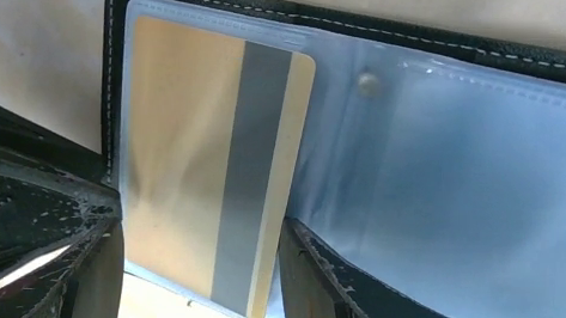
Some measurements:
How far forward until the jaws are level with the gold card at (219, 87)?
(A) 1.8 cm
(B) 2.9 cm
(B) 2.9 cm
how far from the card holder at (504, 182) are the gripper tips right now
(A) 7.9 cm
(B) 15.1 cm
(A) 7.9 cm
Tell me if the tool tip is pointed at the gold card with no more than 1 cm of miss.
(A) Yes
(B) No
(B) No
